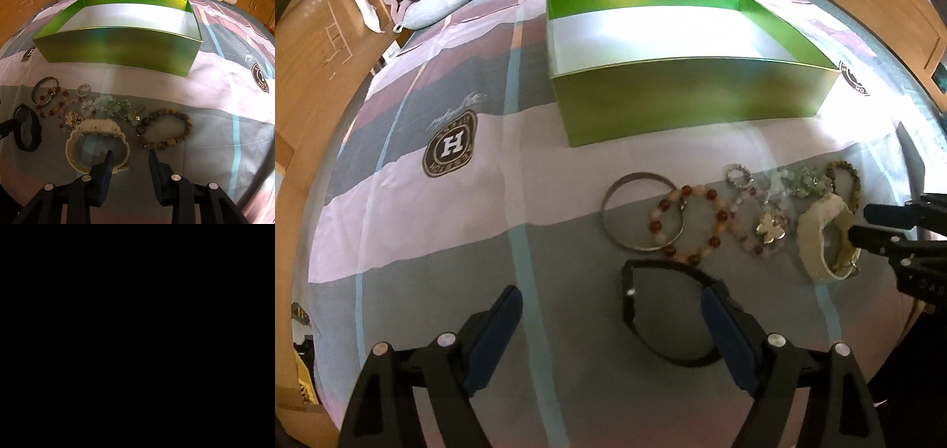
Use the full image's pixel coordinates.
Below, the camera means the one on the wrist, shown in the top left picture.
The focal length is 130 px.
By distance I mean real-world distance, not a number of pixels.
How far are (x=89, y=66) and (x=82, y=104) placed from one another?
2.85 inches

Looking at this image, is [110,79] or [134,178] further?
[110,79]

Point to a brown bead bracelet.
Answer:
[164,129]

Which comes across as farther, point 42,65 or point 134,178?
point 42,65

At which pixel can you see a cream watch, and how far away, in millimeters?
(97, 146), 148 millimeters

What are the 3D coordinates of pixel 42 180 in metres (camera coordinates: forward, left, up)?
(0.125, 0.135, -0.096)

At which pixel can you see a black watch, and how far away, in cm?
[27,131], 15.3 cm

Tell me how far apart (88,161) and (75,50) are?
0.17m

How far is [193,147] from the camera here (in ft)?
0.48

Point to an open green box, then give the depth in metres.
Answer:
(116, 48), 0.162 metres

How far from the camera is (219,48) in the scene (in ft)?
0.74

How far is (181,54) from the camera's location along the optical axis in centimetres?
14.8

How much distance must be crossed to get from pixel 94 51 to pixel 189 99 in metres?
0.16

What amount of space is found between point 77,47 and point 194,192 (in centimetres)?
22.6

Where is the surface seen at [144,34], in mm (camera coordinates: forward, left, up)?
(132, -10, 93)

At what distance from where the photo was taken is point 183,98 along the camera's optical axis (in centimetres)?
17.2

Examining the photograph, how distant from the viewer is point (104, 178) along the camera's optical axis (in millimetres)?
77

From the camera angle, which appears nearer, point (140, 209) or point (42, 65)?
point (140, 209)

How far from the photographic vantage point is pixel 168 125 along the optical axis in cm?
15.8

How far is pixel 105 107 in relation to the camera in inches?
6.58

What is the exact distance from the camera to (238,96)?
0.580ft
